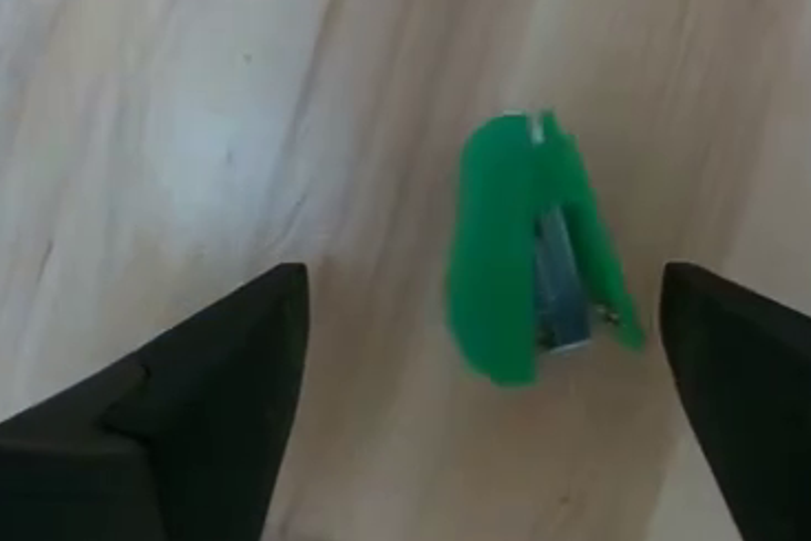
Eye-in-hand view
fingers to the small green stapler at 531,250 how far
11 millimetres
